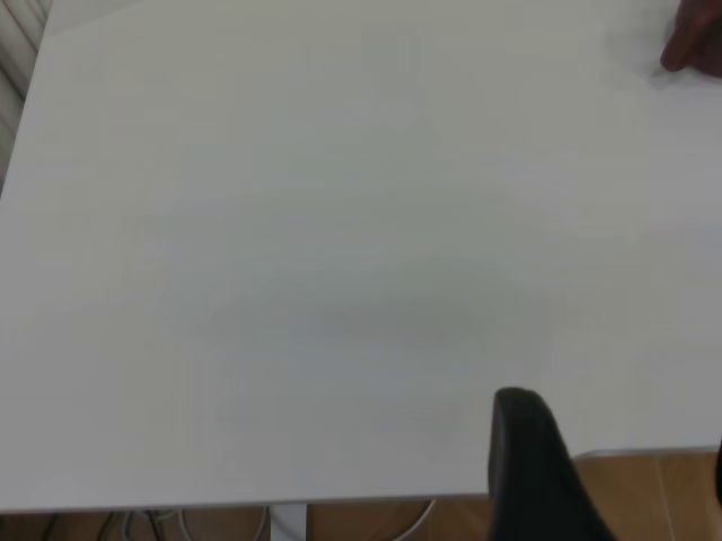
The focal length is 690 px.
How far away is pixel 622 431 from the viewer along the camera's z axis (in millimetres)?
470

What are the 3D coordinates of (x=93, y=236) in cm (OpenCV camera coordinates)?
(-22.7, -3.5, 57.3)

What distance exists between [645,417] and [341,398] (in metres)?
0.209

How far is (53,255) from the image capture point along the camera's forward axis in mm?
569

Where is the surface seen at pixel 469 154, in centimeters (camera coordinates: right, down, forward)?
(8.4, -10.4, 57.7)

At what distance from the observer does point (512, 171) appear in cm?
56.6

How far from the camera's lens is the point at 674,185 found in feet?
1.798

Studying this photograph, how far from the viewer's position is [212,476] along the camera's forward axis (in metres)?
0.480

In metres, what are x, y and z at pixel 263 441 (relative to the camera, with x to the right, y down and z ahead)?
(-0.074, 0.115, 0.488)

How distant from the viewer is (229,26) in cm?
66.3

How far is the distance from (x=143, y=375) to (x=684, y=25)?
0.501m

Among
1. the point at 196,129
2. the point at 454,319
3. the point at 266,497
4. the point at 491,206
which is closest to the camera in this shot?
the point at 266,497

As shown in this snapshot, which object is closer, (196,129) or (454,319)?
(454,319)

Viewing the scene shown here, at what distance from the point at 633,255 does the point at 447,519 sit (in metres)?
0.823

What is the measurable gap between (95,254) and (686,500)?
3.717 ft

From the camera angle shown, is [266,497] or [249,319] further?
[249,319]

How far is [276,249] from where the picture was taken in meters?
0.554

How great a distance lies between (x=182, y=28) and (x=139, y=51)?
0.151 feet

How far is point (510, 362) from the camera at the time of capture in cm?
49.7

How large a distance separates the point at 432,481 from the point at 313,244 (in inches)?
8.11

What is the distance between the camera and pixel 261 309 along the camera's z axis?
532 mm

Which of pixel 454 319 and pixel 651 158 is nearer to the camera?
pixel 454 319

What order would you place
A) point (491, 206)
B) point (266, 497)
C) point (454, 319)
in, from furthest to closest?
point (491, 206)
point (454, 319)
point (266, 497)
